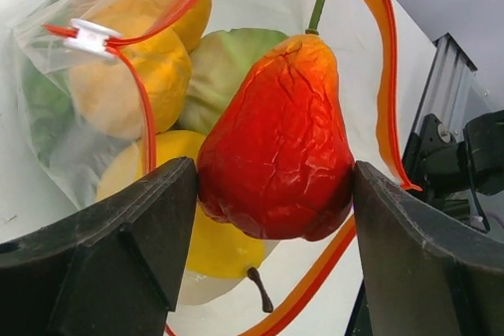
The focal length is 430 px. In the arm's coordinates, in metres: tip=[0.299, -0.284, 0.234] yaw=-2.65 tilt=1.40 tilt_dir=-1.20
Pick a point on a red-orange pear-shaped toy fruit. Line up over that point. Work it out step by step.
Red-orange pear-shaped toy fruit: pixel (275, 158)
Spot straight below the gripper: (272, 167)
Offset right in the image ≈ -0.007 m
Offset up in the image ≈ -0.003 m
Image right, in the arm's axes = (cos(yaw), sin(yaw)) = (cos(-2.65), sin(-2.65)) = (-0.882, -0.472)
Image up, in the arm's axes = (-sin(yaw), cos(yaw)) = (0.472, -0.882)
Move = offset right · image right + offset up · image up = -0.007 · (-0.882, -0.472) + (-0.003) · (0.472, -0.882) = (0.005, 0.006) m
New position = tip + move = (0.299, -0.284) + (0.005, 0.006) = (0.304, -0.278) m
Distance to move = √(0.005² + 0.006²) = 0.008 m
Lined up before moving (within 0.02 m)? 0.008 < 0.02, so yes
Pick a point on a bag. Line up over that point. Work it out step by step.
Bag: pixel (88, 154)
Spot straight below the gripper: (272, 167)
Offset right in the image ≈ -0.042 m
Offset up in the image ≈ 0.026 m
Image right, in the arm's axes = (cos(yaw), sin(yaw)) = (cos(-2.65), sin(-2.65)) = (-0.882, -0.472)
Image up, in the arm's axes = (-sin(yaw), cos(yaw)) = (0.472, -0.882)
Move = offset right · image right + offset up · image up = -0.042 · (-0.882, -0.472) + 0.026 · (0.472, -0.882) = (0.049, -0.003) m
New position = tip + move = (0.299, -0.284) + (0.049, -0.003) = (0.348, -0.287) m
Distance to move = √(0.049² + (-0.003)²) = 0.049 m
Lined up before moving (within 0.02 m)? 0.049 ≥ 0.02, so no
